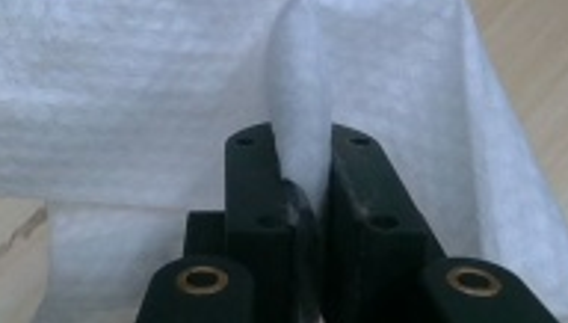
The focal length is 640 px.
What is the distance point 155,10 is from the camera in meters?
0.127

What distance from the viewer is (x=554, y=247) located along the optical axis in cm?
10.7

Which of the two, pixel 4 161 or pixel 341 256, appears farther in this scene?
pixel 4 161

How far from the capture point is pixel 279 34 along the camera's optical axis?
0.122m

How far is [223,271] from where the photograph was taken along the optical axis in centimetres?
7.2

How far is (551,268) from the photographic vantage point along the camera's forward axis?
0.343 feet

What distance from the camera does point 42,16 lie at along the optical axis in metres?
0.123

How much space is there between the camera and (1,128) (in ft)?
0.420

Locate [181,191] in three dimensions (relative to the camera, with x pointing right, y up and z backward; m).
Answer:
(-0.023, -0.007, -0.143)

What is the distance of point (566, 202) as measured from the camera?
25.9 centimetres

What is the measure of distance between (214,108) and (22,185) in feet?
0.147

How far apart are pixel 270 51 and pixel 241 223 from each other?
5.5cm

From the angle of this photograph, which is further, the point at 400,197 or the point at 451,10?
the point at 451,10

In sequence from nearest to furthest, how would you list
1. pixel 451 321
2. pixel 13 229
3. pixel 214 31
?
pixel 451 321 < pixel 214 31 < pixel 13 229

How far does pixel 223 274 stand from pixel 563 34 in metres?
0.267

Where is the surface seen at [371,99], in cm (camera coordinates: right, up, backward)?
(1.7, 1.3, -12.9)

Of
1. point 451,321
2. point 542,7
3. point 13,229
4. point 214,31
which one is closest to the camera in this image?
point 451,321

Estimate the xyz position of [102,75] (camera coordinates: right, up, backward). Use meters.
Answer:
(-0.038, 0.018, -0.130)

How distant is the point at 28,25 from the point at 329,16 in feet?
0.195

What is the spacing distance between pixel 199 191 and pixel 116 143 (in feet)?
0.069

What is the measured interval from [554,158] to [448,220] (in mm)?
167

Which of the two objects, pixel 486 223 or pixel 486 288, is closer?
pixel 486 288

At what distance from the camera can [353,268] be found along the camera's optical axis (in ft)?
0.264
